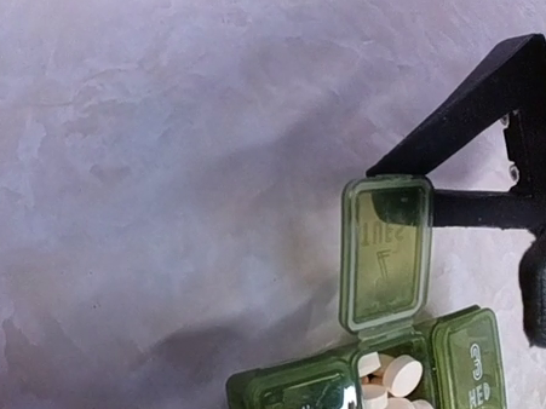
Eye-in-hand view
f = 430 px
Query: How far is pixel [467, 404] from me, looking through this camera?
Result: Its depth is about 0.110m.
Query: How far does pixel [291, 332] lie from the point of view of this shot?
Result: About 0.124m.
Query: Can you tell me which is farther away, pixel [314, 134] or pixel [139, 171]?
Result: Pixel [314, 134] is the more distant one.
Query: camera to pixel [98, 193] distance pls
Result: It's roughly 0.116m from the lens.
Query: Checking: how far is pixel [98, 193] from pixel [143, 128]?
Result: They're about 0.026m apart.
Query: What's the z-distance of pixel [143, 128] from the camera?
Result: The camera is 0.129m from pixel [143, 128].
